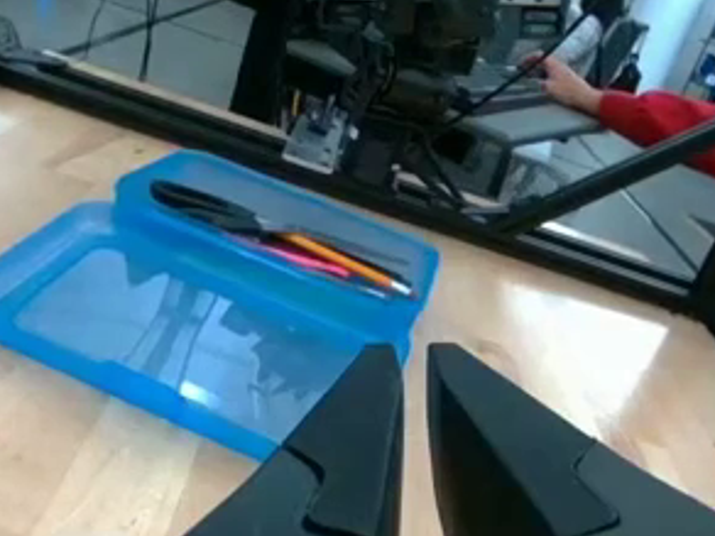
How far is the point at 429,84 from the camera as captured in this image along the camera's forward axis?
709 mm

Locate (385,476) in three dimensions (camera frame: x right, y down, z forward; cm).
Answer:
(0.2, 1.8, 7.0)

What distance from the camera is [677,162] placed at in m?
0.726

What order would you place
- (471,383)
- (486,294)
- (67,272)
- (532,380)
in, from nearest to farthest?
1. (471,383)
2. (67,272)
3. (532,380)
4. (486,294)

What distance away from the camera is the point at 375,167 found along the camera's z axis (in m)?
0.767

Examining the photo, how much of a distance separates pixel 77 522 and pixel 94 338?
12.6 centimetres

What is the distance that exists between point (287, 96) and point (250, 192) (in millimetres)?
492

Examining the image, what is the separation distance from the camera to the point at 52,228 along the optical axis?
0.461 metres

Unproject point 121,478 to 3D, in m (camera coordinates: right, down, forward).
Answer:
(-0.100, 0.089, 0.336)

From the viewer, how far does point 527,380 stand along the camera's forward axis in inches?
21.61

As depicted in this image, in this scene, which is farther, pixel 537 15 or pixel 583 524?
pixel 537 15

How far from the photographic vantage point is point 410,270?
578mm

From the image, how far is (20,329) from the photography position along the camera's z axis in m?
0.381

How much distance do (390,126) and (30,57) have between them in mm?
374

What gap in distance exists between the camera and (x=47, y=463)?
0.329 metres

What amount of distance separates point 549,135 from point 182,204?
0.685m

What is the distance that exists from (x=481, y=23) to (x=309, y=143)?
0.844 ft

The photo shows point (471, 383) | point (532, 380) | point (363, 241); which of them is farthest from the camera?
point (363, 241)

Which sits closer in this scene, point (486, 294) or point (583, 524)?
point (583, 524)

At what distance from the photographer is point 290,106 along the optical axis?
3.569ft

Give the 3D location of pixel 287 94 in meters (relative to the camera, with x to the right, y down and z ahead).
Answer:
(-0.097, -0.240, 1.083)

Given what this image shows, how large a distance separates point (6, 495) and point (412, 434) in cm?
21.5

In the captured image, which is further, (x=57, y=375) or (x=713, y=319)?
(x=713, y=319)
